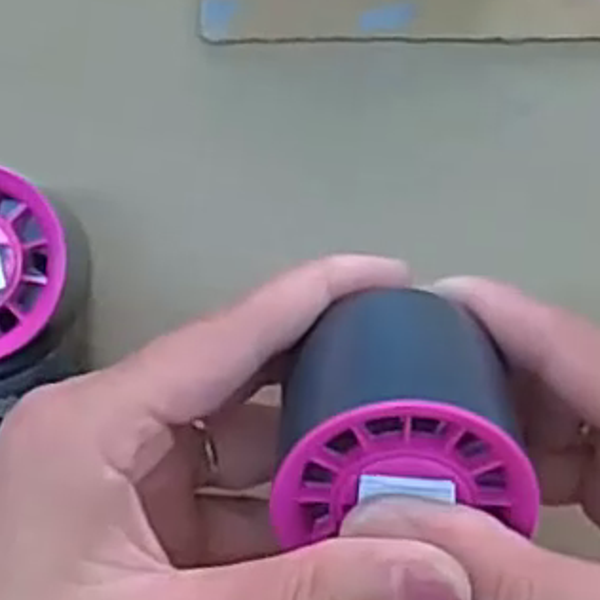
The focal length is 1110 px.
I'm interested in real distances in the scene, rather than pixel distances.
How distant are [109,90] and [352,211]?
3.62 inches

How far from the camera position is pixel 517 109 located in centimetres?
36.6

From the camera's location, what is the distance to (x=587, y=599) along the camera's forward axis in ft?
0.761

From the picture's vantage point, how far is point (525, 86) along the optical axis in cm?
36.4

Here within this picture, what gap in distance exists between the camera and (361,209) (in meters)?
0.378

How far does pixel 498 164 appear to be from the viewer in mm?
370

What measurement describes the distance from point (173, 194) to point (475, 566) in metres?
0.185

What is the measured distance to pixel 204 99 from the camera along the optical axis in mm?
368

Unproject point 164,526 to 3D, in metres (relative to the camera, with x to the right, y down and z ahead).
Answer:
(-0.033, 0.055, 0.281)

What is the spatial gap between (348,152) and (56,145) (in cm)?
9.9

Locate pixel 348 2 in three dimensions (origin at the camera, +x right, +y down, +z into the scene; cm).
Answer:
(1.6, -10.0, 36.4)

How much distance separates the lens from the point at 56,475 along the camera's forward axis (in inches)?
9.30

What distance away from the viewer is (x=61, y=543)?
23.2cm

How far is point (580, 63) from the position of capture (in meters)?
0.361

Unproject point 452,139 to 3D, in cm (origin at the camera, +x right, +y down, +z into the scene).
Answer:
(5.2, -5.4, 37.1)
